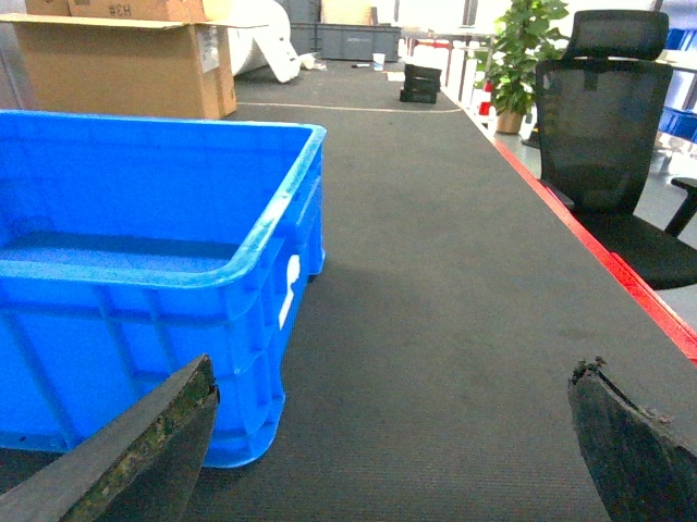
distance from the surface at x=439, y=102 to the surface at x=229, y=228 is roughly 131.0 cm
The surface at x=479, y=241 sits 65.0 cm from the camera.
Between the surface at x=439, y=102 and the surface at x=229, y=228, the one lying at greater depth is the surface at x=439, y=102.
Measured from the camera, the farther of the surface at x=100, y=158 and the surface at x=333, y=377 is the surface at x=100, y=158.
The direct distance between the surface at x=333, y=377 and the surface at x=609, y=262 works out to 43.3 cm.
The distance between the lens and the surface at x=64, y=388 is 27.7 cm.
